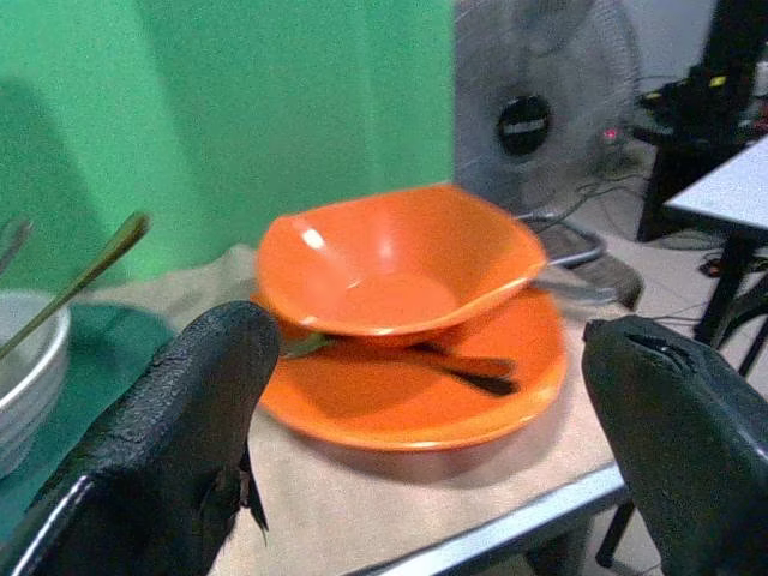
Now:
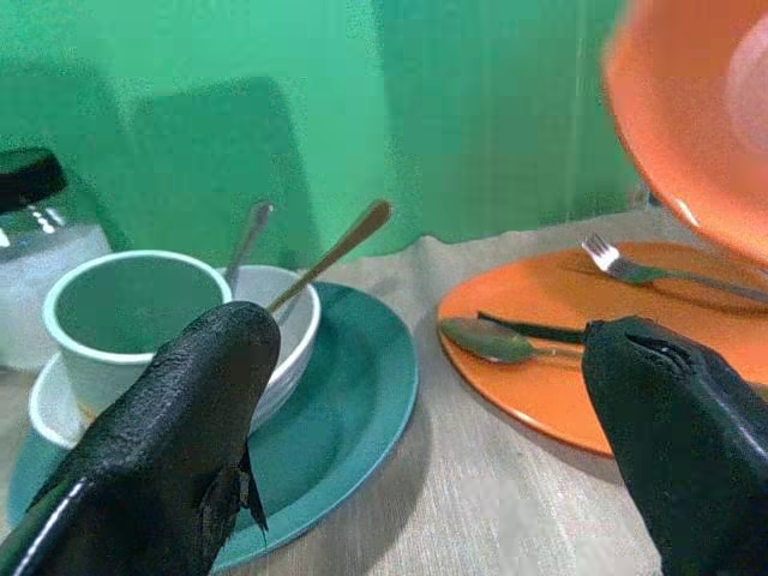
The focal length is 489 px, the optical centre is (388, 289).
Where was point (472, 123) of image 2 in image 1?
[266, 127]
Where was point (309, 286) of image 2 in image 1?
[59, 311]
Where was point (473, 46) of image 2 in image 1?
[256, 50]
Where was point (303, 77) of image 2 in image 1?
[65, 81]
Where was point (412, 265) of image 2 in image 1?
[219, 277]
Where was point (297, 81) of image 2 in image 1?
[58, 85]
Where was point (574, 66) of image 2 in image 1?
[361, 71]
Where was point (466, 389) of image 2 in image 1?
hidden
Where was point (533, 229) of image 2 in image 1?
hidden
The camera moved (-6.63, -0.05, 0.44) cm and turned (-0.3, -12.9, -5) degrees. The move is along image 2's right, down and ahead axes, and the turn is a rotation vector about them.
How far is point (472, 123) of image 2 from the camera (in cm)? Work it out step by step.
Match in image 1: (266, 127)
Lens distortion: small
With the camera's turn undone = (266, 127) rotated by (0.3, 12.9, 5) degrees = (392, 123)
Shift in x = 392 - 472 = -80 px
Pixels from centre = 392 - 388 = 4 px
Depth = (focal length * move right - pixels from centre * move ahead) / shift = (489 * (-6.63) - 4 * 0.44) / (-80) = (-3242.07 - 1.76) / (-80) = -3243.83 / (-80) = 40.5 cm
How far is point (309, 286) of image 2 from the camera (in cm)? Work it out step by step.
Match in image 1: (59, 311)
Lens distortion: small
With the camera's turn undone = (59, 311) rotated by (0.3, 12.9, 5) degrees = (199, 285)
Shift in x = 199 - 309 = -110 px
Pixels from centre = 199 - 388 = -189 px
Depth = (focal length * move right - pixels from centre * move ahead) / shift = (489 * (-6.63) - (-189) * 0.44) / (-110) = (-3242.07 - (-83.16)) / (-110) = -3158.91 / (-110) = 28.7 cm
